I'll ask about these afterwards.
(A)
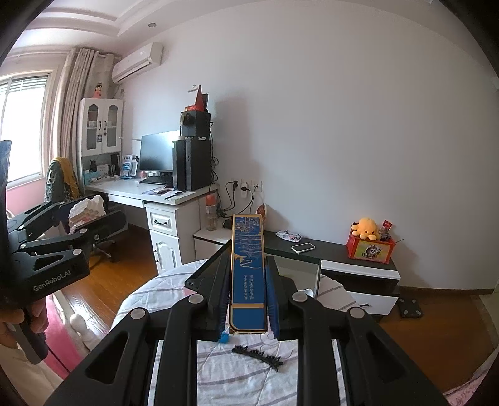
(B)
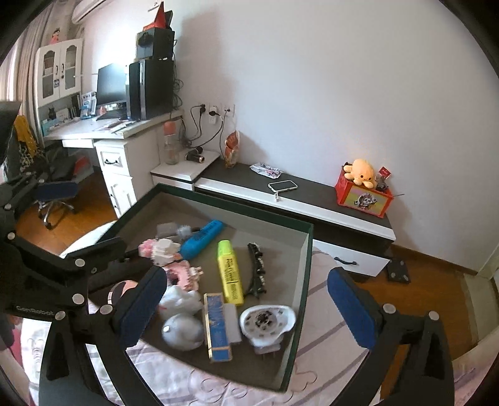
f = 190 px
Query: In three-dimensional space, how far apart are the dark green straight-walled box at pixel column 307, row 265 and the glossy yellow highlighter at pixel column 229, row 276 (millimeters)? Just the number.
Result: 100
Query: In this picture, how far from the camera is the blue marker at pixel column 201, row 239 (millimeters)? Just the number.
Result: 283
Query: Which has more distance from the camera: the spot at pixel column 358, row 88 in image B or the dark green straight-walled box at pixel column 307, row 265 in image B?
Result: spot at pixel column 358, row 88 in image B
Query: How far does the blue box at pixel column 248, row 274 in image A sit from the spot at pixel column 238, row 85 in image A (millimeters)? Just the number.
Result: 1570
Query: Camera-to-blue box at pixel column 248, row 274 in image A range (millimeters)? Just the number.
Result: 98
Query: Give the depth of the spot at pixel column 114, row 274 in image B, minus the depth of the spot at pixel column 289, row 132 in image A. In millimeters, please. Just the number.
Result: -1065
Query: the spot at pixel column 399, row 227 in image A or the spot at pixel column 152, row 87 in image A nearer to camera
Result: spot at pixel column 399, row 227 in image A
